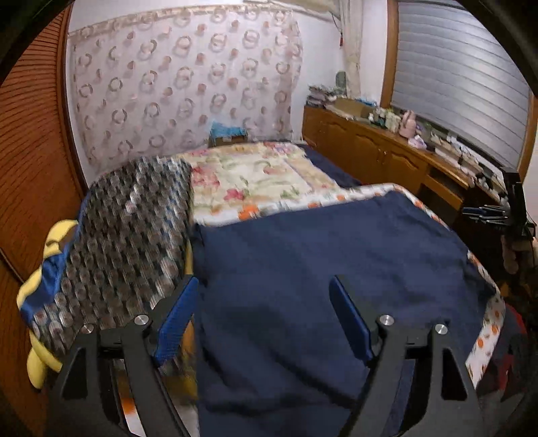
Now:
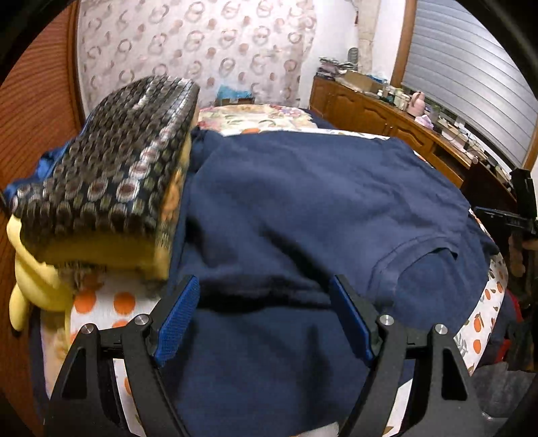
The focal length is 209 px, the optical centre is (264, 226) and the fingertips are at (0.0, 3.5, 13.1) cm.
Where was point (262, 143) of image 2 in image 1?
[261, 233]
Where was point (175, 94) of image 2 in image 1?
[167, 190]
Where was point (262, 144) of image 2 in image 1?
[261, 234]
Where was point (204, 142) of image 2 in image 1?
[205, 249]
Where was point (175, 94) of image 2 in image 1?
[167, 189]
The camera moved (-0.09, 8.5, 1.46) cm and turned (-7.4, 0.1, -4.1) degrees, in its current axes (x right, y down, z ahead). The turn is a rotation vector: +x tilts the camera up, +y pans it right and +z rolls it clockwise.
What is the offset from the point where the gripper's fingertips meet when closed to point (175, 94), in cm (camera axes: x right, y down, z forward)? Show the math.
Same point in image 1: (167, 190)
Lens distortion: too large to triangulate
Depth ≈ 20.7 cm
Right of the camera ≈ -11.3 cm
Down from the camera ≈ -16.6 cm
From the fingertips = (right, down, depth) - fingertips = (-11.3, -16.6, 20.7) - (0.0, 3.5, 13.1) = (-11.3, -20.1, 7.6) cm
Between the fingers? no
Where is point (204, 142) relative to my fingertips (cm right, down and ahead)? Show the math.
Same point in image 1: (205, 249)
Lens distortion: too large to triangulate
Depth ≈ 20.8 cm
Right of the camera ≈ -6.5 cm
Down from the camera ≈ -9.1 cm
From the fingertips = (right, down, depth) - fingertips = (-6.5, -9.1, 20.8) - (0.0, 3.5, 13.1) = (-6.5, -12.6, 7.7) cm
Between the fingers? no
